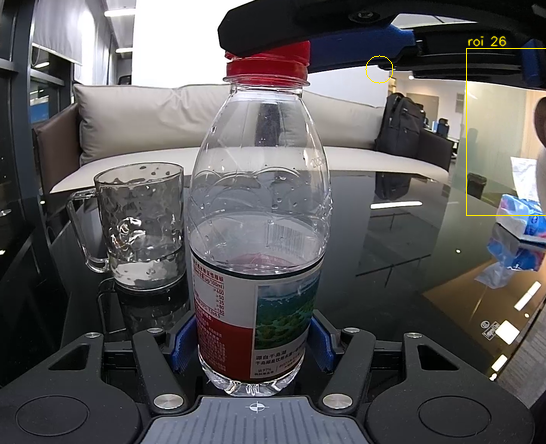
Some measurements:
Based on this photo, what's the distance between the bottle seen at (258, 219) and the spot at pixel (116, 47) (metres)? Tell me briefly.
Close to 5.169 m.
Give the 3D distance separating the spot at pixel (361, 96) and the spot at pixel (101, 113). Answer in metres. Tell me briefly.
Somewhere around 1.928 m.
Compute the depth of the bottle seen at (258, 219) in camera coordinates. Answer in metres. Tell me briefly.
The camera is 0.092 m from the bottle seen at (258, 219).
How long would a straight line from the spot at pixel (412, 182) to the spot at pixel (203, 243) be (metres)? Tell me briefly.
Somewhere around 0.773 m.
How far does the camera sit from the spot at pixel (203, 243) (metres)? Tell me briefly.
About 0.097 m from the camera.
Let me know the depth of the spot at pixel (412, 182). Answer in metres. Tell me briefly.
Close to 0.737 m.
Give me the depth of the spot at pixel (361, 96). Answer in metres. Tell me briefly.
2.168 m or so.
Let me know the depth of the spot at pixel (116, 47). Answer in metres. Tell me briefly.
Around 3.564 m.
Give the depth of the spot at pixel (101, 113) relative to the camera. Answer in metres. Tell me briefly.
The camera is 1.156 m from the spot at pixel (101, 113).
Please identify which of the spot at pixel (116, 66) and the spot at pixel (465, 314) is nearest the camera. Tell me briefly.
Looks like the spot at pixel (465, 314).
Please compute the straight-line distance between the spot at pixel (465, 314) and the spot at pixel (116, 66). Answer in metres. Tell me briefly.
Around 5.150 m.
